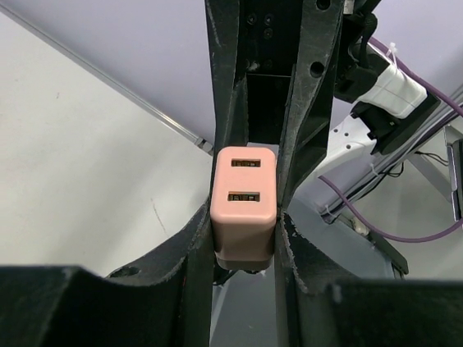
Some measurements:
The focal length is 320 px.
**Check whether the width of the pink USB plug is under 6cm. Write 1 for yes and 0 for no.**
1

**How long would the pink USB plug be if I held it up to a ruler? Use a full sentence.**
The span of the pink USB plug along its longest direction is 5cm.

